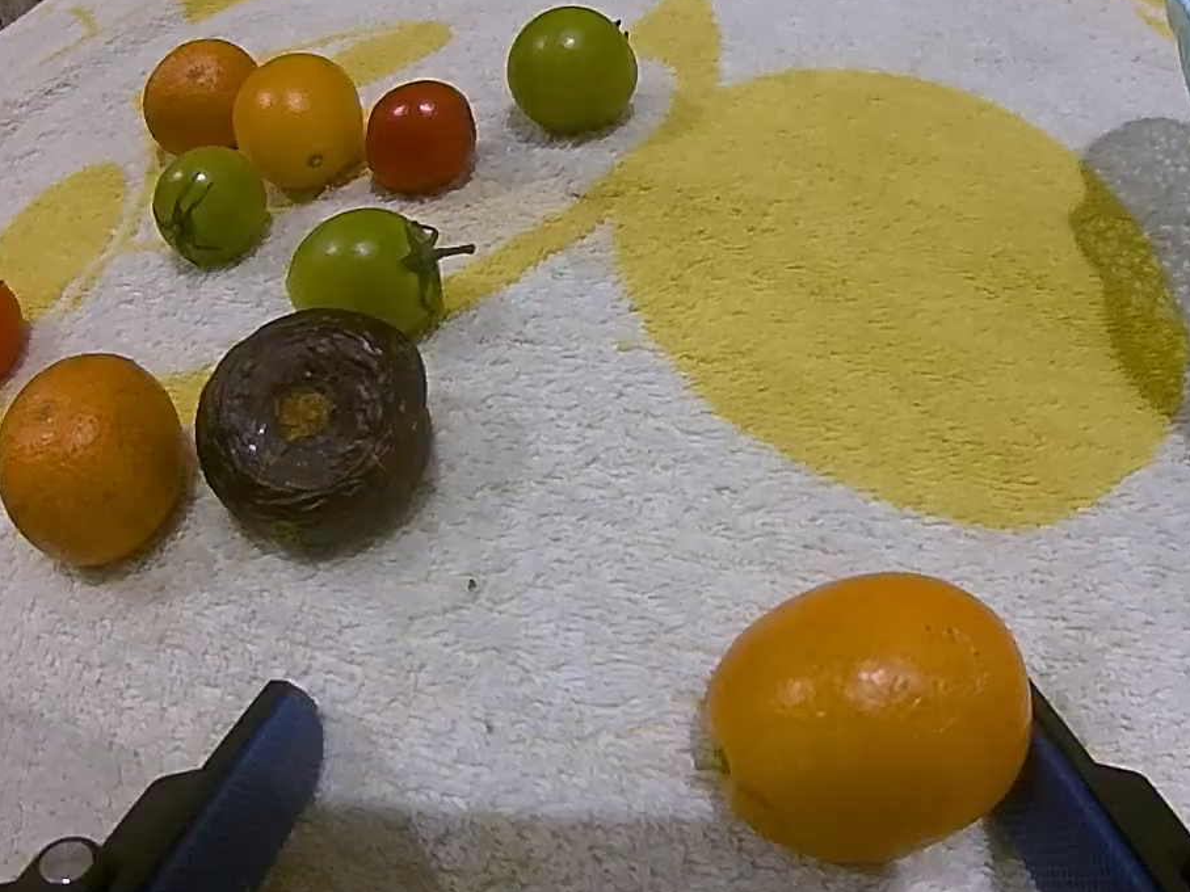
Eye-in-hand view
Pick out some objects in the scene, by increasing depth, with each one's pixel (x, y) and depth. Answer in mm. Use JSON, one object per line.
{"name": "orange tomato", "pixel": [871, 718], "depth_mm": 83}
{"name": "green tomato", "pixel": [379, 263], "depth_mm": 142}
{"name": "green tomato", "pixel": [210, 205], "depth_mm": 162}
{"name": "orange tomato", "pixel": [299, 118], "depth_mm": 176}
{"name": "red cherry tomato", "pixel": [420, 135], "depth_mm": 176}
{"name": "green tomato", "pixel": [572, 71], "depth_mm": 184}

